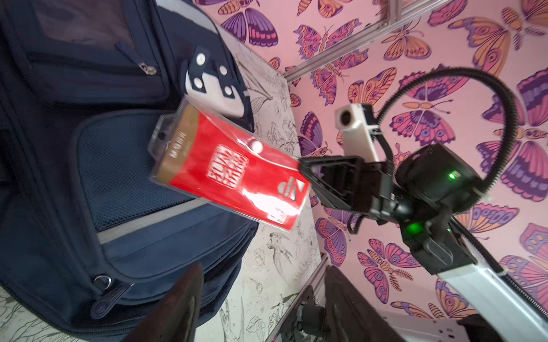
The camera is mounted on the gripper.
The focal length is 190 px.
Measuring the gap starting at the gripper and ending at the zip at (37, 57), which direction would the ruler point, from the camera's view, left or right?
left
If the photo were flipped upside down, which of the red packet at (215, 162) or the zip at (37, 57) would end up nearer the bottom edge?
the zip
A caption banner slides in from one edge of the photo. From which edge, bottom or top, must it come to cover the zip at (37, 57) before the red packet at (215, 162)?
top
For a narrow frame that holds only half the photo, right or left, which half should go in so the zip at (37, 57) is excluded?
right
Seen from the wrist camera, should the robot steer its gripper left or right to retreat from the red packet at (215, 162)?
right
